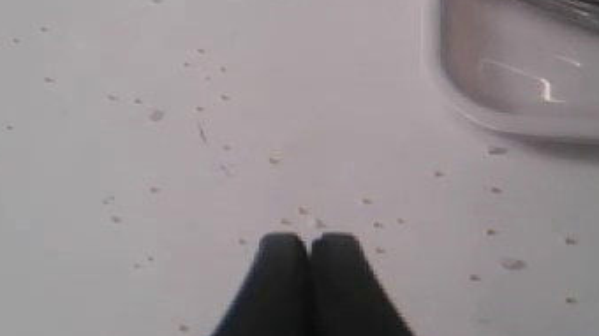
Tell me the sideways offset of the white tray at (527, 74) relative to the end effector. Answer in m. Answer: 0.074 to the right
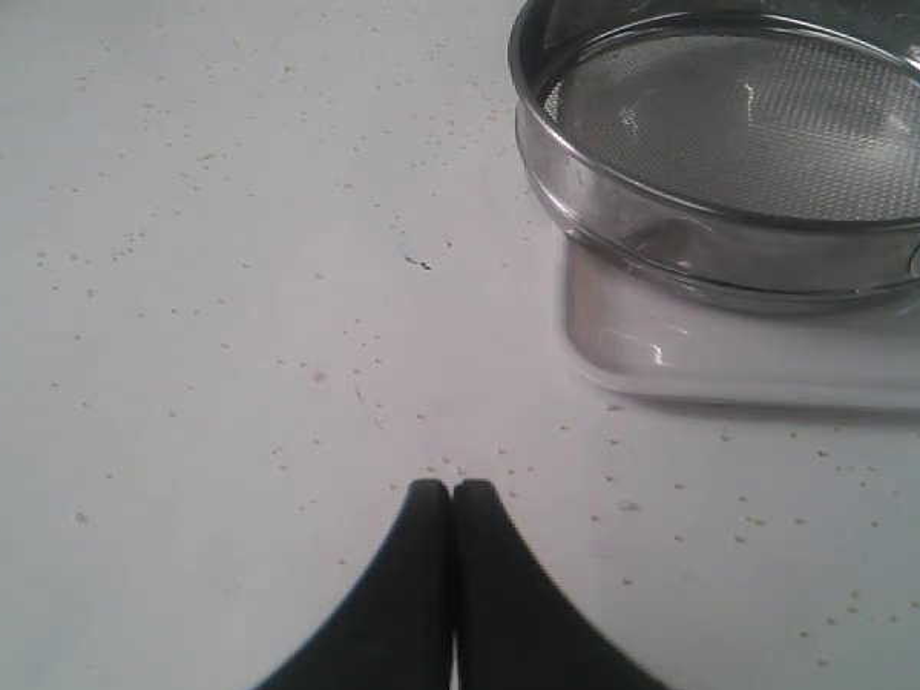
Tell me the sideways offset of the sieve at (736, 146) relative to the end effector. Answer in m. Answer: 0.127 to the right
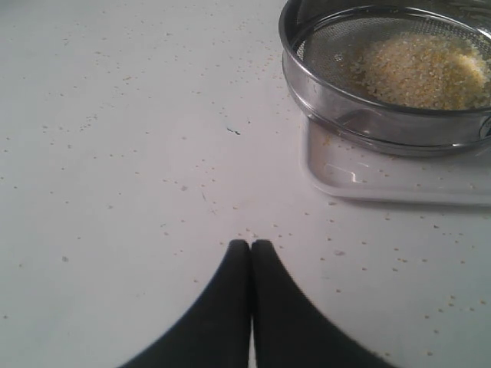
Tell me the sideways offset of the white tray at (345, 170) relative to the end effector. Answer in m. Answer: 0.074 to the right
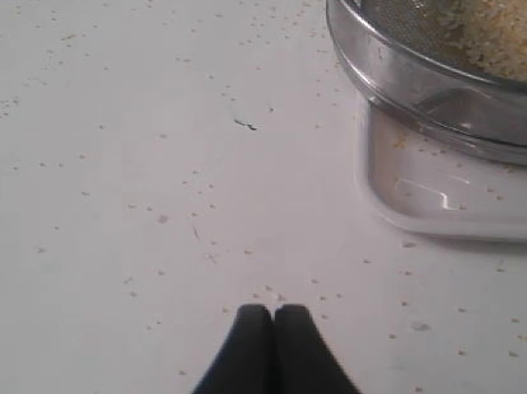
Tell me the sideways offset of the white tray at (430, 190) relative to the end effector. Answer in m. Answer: 0.074 to the right
